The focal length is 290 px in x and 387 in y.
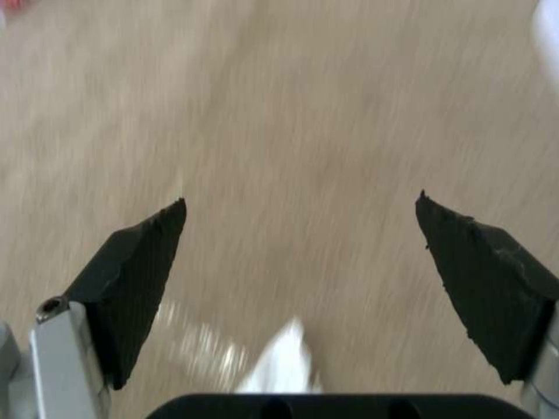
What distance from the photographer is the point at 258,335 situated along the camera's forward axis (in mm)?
393

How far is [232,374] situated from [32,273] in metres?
0.476

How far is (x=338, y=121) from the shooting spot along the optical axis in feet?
1.683

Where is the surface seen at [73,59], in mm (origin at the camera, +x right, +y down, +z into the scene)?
(-687, -375, 937)

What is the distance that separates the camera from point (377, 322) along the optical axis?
359 millimetres

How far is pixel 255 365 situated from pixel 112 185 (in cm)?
44.8

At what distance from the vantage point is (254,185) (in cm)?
50.4

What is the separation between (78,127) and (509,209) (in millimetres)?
933

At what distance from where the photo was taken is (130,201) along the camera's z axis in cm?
57.7

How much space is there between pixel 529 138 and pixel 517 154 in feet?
0.089

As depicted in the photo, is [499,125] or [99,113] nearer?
[499,125]

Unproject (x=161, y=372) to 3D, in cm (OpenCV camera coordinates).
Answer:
(-17.2, 17.6, 40.9)

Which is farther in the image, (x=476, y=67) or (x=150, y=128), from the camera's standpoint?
(x=150, y=128)

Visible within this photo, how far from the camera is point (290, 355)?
0.360 m

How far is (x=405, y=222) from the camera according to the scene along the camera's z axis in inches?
15.84

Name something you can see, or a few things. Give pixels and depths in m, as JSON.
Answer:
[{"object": "tissue", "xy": [286, 366], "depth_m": 0.353}]

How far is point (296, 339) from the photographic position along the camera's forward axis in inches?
14.66
